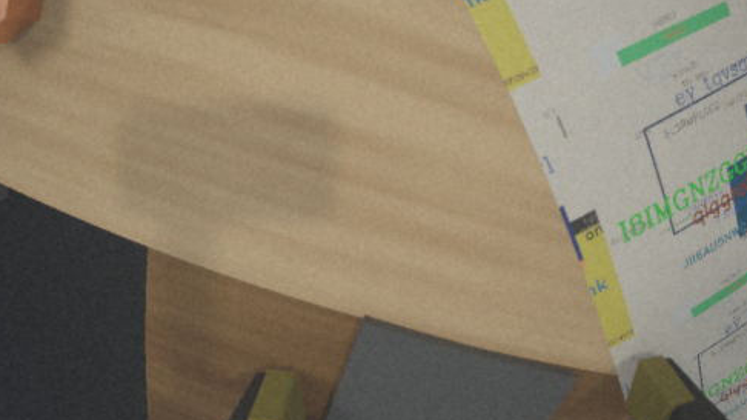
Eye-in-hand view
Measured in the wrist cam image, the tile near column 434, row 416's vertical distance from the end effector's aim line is 0.5cm down.
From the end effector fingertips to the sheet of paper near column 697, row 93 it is 9.5cm.
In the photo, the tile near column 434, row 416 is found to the left of the gripper.
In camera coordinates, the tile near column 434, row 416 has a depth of 11.2cm.
